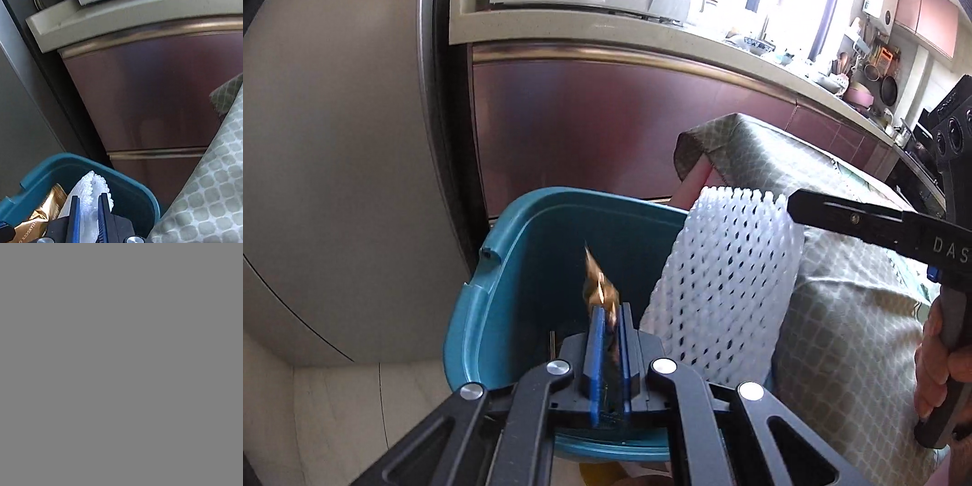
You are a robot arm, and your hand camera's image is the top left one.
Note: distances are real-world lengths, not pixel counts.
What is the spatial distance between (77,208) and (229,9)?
15.48 inches

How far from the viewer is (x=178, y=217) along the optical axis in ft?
0.422

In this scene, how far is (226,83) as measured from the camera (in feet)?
0.903

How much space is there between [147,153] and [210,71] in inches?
11.29

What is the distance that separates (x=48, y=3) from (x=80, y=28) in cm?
18.7

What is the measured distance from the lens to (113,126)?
550mm

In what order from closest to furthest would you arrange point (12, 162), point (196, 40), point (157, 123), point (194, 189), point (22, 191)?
point (194, 189) < point (22, 191) < point (196, 40) < point (157, 123) < point (12, 162)

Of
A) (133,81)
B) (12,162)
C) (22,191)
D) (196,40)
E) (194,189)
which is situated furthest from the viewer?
(12,162)

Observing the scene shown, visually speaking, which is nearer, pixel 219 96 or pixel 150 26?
pixel 219 96

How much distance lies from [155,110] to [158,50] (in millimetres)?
147

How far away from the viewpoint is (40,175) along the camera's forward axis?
0.916 ft

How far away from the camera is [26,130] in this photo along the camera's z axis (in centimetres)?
47.6

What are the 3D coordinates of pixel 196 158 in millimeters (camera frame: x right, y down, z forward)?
(205, 94, 552)

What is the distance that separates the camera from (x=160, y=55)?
402 mm

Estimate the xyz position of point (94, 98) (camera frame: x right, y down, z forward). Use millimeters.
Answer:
(-64, -54, 503)

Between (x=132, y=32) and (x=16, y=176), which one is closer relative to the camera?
(x=132, y=32)

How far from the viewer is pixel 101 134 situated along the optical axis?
0.578 meters

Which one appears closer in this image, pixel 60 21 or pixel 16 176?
pixel 60 21

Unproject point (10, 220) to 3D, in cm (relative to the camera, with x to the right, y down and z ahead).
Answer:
(-15.0, 13.5, 24.6)

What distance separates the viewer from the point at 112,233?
0.082 meters

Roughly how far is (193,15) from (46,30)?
0.301 meters

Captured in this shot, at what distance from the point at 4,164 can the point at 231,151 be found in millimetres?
652

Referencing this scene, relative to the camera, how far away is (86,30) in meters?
0.393
